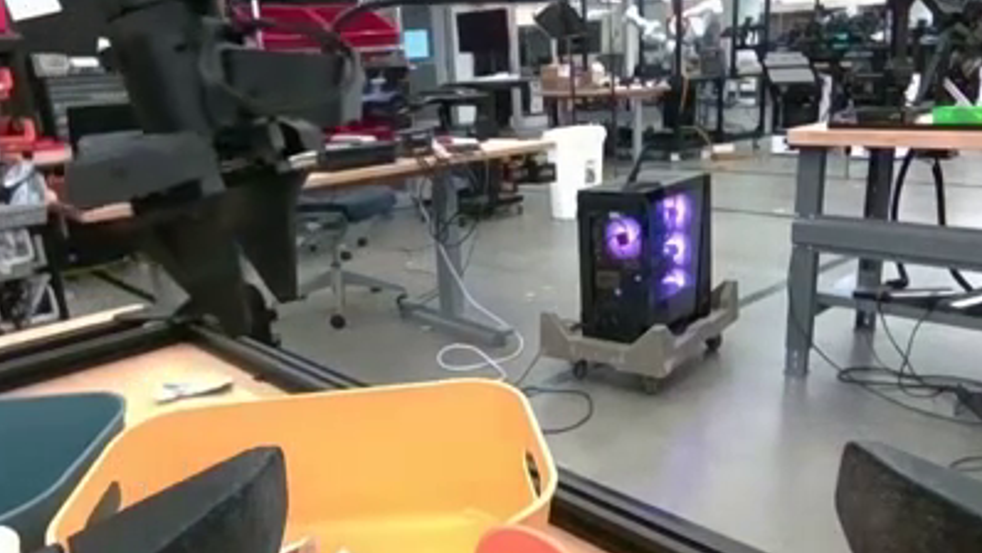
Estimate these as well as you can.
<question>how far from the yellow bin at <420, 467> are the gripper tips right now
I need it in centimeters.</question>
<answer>I'd put it at 34.3 centimeters.</answer>
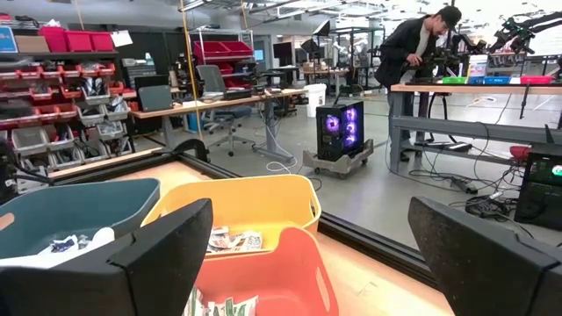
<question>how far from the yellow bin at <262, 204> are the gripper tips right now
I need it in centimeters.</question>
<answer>I'd put it at 34.2 centimeters.</answer>
